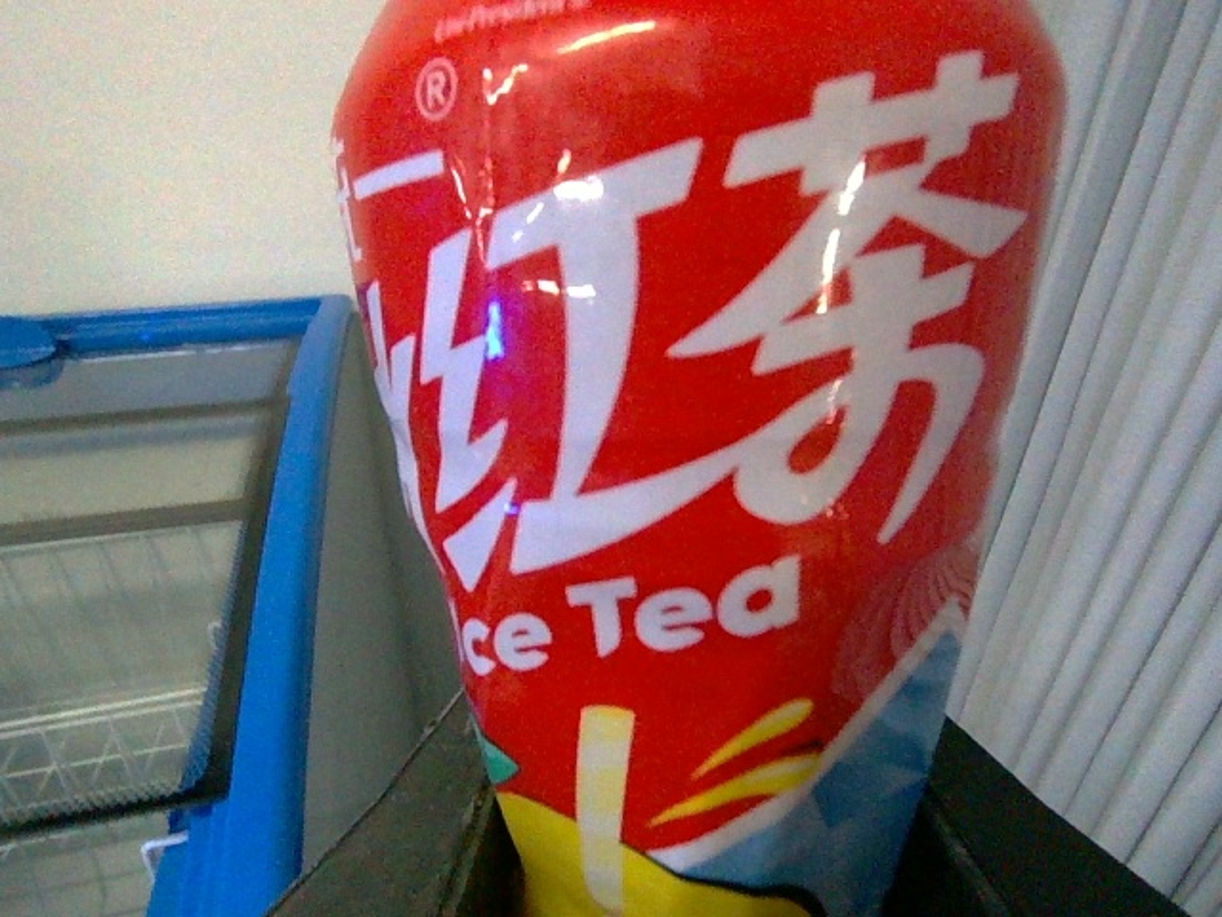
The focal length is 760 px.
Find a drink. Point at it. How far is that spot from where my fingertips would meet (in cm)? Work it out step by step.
Where the fingertips would meet: at (671, 638), depth: about 10.0 cm
Drink: at (707, 381), depth: about 5.5 cm
Ahead = object depth - fingertip depth = 5.5 - 10.0 = -4.5 cm
Right of the fingertips: about -0.1 cm
Down from the fingertips: about -2.9 cm
Total distance = sqrt(ahead^2 + right^2 + down^2) = sqrt((-4.5)^2 + (-0.1)^2 + (-2.9)^2) = 5.4 cm
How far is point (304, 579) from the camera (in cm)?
40.3
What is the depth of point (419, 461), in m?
0.067
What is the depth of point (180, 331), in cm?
68.2
